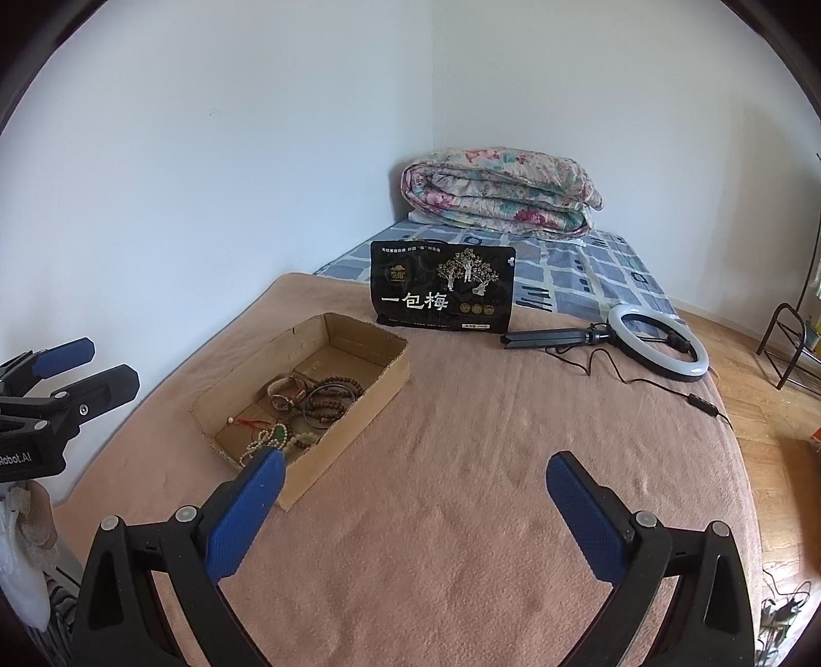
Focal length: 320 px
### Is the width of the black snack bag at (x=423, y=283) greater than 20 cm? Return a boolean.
False

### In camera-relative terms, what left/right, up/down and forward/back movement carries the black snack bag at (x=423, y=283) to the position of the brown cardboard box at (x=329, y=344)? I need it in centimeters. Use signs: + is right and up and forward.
[-15.4, -9.9, -0.6]

